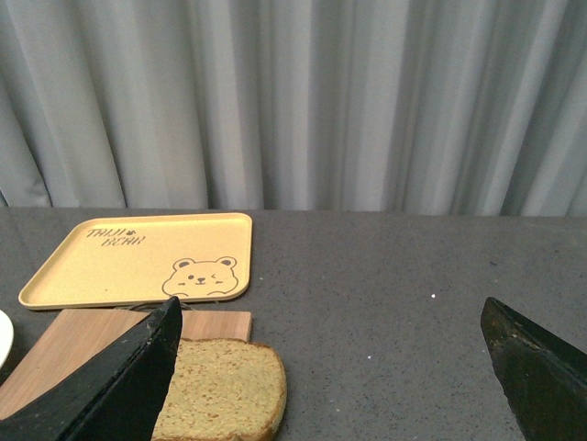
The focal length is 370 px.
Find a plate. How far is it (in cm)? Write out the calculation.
Pixel: (148, 259)
Endpoints: (43, 265), (249, 255)
Size in pixels = sqrt((249 - 43)^2 + (265 - 255)^2) = 206 px
True size ≈ 30.9 cm
Depth = focal length * true size / size in pixels = 370 * 30.9 / 206 = 55.5 cm
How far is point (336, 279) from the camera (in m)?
0.529
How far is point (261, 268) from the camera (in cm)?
55.2
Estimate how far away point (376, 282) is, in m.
0.523
